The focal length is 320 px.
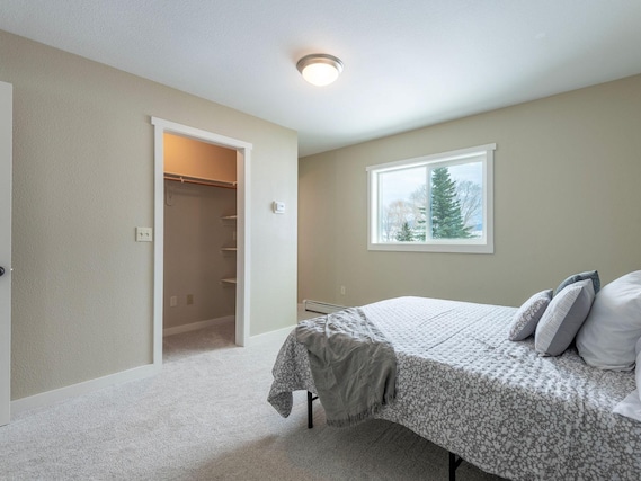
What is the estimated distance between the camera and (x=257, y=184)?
355 cm

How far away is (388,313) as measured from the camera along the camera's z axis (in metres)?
2.24

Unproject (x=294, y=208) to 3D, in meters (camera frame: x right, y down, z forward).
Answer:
(-0.31, -0.38, 3.96)

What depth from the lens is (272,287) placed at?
3720 millimetres

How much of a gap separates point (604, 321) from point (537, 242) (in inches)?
73.2

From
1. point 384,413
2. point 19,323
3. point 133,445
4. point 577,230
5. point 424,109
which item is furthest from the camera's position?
point 424,109

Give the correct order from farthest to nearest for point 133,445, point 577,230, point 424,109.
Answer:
point 424,109 > point 577,230 > point 133,445

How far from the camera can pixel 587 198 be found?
271cm

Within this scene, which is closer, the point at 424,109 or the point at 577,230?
the point at 577,230

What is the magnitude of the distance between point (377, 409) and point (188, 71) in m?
2.73

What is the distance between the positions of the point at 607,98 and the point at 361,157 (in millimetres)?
2591

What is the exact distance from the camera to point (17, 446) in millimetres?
1802

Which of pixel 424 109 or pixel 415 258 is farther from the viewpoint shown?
pixel 415 258

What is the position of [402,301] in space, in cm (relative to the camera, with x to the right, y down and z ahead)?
(69, 51, 268)

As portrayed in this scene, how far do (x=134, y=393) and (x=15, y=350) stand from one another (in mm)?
775

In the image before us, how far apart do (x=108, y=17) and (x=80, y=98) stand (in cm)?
70

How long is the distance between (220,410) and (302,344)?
0.82 metres

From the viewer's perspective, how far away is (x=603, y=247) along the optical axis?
264cm

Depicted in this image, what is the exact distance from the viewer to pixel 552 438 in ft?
3.47

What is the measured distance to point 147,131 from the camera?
275 cm

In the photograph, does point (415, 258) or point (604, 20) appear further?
point (415, 258)

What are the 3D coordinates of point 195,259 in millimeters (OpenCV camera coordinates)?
(-1575, 243, 4168)

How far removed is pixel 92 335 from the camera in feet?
8.13
